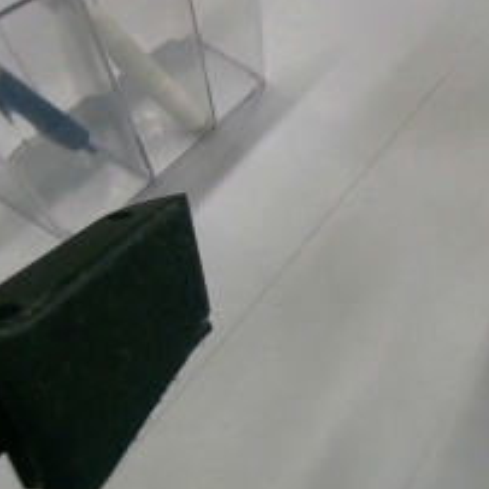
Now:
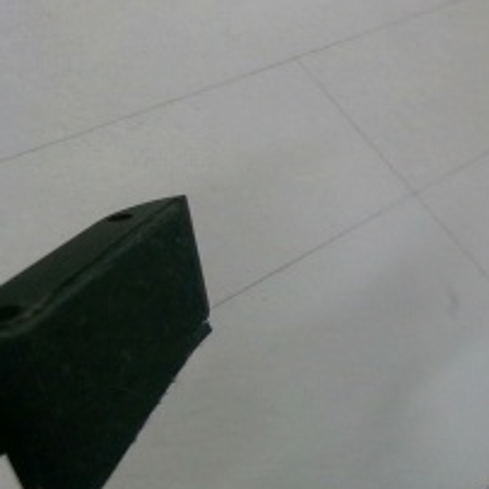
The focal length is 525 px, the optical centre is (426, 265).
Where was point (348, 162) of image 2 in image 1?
out of view
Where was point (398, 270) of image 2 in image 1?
out of view
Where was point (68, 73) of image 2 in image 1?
out of view
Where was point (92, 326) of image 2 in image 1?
on the gripper
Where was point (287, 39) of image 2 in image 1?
hidden
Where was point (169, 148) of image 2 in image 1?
out of view
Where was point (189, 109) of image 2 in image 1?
out of view
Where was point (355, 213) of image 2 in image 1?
out of view
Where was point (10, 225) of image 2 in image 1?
out of view
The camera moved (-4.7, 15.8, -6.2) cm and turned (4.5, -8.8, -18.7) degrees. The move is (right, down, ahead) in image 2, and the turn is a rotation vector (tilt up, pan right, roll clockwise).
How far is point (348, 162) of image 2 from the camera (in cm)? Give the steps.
Same point in image 1: out of view, so can't triangulate
Estimated depth ≈ 22.7 cm
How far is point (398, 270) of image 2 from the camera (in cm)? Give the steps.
Same point in image 1: out of view, so can't triangulate
Estimated depth ≈ 20.7 cm
